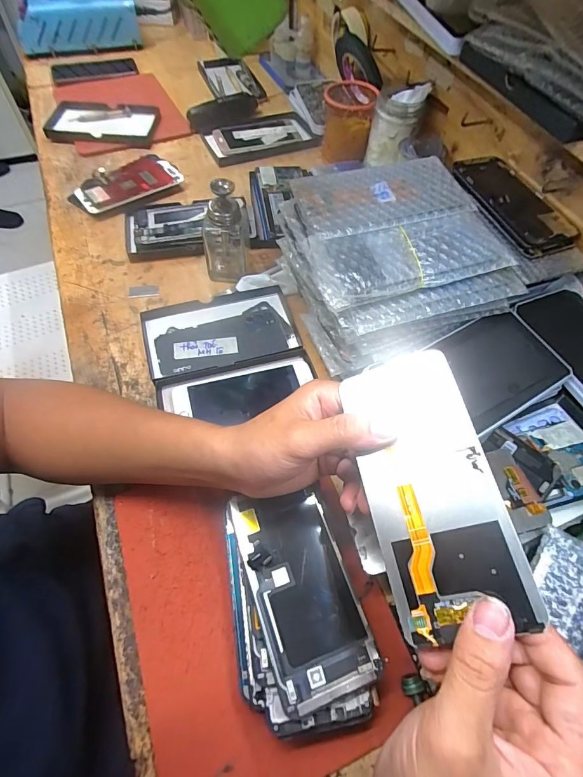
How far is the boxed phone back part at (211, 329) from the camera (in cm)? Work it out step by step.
Opposite edges: (145, 350), (291, 317)
Physical span ~ 18.5 cm
Apparent span = sqrt((291 - 145)**2 + (350 - 317)**2) = 150 px
Focal length ~ 390 px
Distance from the camera = focal length * physical span / apparent span = 390 * 18.5 / 150 = 48.1 cm
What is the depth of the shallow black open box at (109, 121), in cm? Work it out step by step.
Opposite edges: (45, 121), (156, 128)
Physical span ~ 19.4 cm
Apparent span = sqrt((156 - 45)**2 + (128 - 121)**2) = 111 px
Distance from the camera = focal length * physical span / apparent span = 390 * 19.4 / 111 = 68.2 cm
